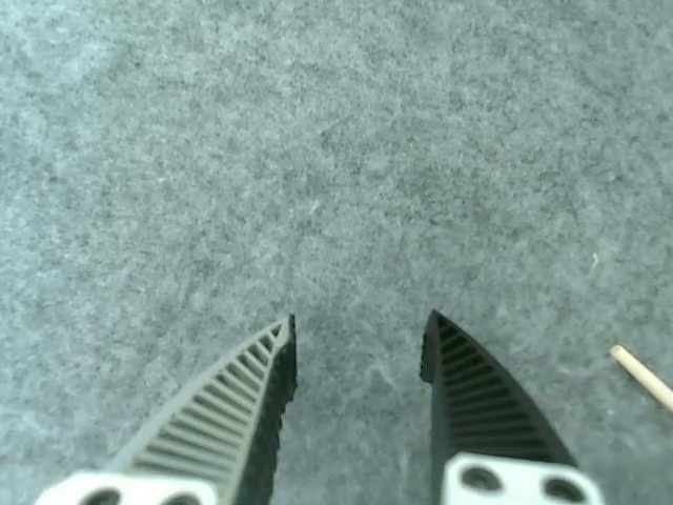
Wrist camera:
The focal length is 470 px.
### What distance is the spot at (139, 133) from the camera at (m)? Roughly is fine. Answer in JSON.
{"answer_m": 0.15}

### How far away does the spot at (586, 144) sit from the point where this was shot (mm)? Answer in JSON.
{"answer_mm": 180}

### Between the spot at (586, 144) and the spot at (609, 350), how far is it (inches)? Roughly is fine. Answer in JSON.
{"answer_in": 3}

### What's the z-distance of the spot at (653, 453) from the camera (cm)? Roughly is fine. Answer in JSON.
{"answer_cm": 17}

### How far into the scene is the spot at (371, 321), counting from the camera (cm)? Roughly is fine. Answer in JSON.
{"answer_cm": 15}

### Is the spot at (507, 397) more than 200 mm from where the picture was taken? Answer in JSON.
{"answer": false}

